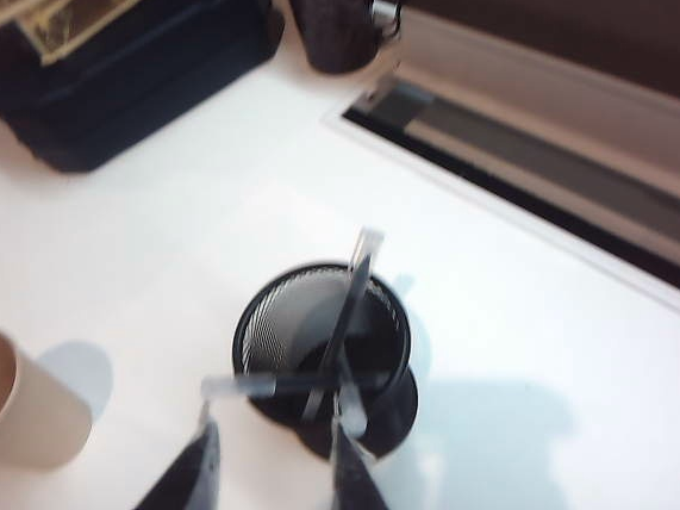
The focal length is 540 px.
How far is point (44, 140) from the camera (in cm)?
48.2
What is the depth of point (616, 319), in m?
0.34
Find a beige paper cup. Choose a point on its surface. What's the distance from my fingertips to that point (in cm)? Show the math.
Where the fingertips would meet: at (271, 433), depth ≈ 9.6 cm
Beige paper cup: at (4, 414), depth ≈ 28.7 cm
Ahead = object depth - fingertip depth = 28.7 - 9.6 = 19.1 cm
Right of the fingertips ≈ -15.9 cm
Down from the fingertips ≈ 6.4 cm
Distance = √(ahead² + right² + down²) = √(19.1² + (-15.9)² + 6.4²) = 25.7 cm
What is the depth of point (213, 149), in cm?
50.7
